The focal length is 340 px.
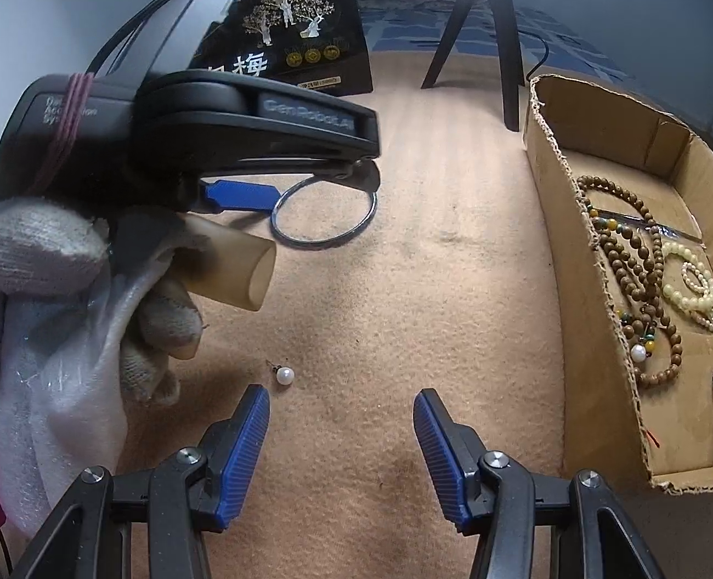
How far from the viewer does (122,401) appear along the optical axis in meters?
0.089

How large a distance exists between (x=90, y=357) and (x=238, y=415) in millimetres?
50

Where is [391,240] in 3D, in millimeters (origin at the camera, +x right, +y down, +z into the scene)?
(20, -28, 193)

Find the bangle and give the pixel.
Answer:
(328,238)

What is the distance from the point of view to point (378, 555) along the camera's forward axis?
0.103 metres

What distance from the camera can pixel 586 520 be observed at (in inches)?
1.83

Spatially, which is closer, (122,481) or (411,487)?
(122,481)

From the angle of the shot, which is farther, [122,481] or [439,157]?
[439,157]

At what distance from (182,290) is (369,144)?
8.6cm

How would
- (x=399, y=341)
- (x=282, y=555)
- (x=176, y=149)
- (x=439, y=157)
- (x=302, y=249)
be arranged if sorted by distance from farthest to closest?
(x=439, y=157)
(x=302, y=249)
(x=399, y=341)
(x=282, y=555)
(x=176, y=149)

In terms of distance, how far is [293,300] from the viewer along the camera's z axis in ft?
0.585

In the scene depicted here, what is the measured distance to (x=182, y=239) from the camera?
101 millimetres

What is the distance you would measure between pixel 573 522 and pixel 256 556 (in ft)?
0.404

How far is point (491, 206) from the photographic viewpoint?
0.657ft

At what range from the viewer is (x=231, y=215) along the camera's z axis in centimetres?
22.8

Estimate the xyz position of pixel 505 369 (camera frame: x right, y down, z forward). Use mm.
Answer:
(68, 36, 140)

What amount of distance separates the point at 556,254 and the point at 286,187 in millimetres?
186

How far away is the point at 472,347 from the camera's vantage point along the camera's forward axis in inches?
5.86
